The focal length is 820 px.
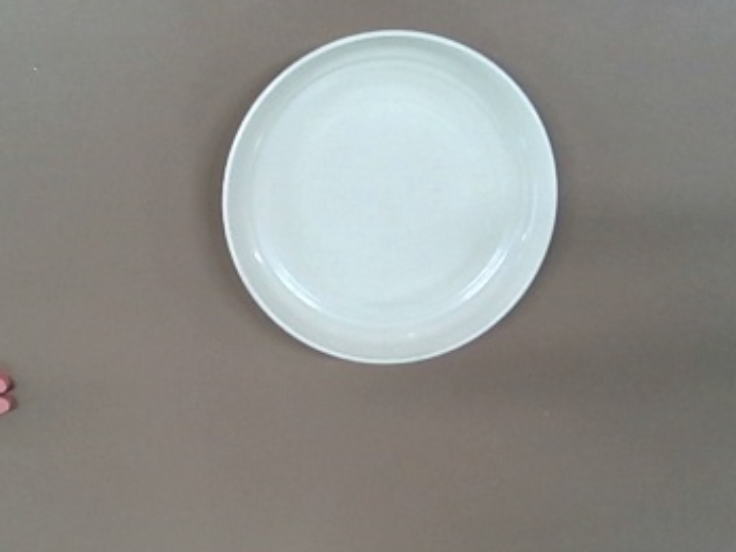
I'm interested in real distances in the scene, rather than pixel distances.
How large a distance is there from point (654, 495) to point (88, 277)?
1.361 ft

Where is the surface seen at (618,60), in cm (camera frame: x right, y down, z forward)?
(14.7, -12.7, 50.2)

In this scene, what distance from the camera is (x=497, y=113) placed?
0.492 meters

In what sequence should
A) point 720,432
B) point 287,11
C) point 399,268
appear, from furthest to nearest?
point 720,432 > point 399,268 > point 287,11

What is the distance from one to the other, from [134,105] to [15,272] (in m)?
0.133

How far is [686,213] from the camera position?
52.9 centimetres

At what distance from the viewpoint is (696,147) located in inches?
20.43

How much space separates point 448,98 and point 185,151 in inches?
6.33

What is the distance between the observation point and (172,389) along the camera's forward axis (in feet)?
1.766

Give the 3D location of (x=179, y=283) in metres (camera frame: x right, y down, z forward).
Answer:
(-0.121, 0.005, 0.520)

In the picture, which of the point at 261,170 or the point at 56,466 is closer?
the point at 261,170

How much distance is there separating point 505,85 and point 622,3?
87mm

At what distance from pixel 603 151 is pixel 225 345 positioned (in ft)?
0.873

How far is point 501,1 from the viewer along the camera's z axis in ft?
1.605

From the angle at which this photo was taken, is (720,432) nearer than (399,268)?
No

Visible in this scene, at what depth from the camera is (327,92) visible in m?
0.488

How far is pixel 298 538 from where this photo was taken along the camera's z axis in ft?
1.881

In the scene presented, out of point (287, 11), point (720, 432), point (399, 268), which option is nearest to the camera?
point (287, 11)

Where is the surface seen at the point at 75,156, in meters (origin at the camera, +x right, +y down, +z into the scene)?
(-0.179, -0.073, 0.494)

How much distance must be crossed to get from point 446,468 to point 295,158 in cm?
23.6

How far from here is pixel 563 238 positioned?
528 millimetres

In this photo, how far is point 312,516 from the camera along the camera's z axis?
1.868 feet

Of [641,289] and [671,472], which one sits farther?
[671,472]
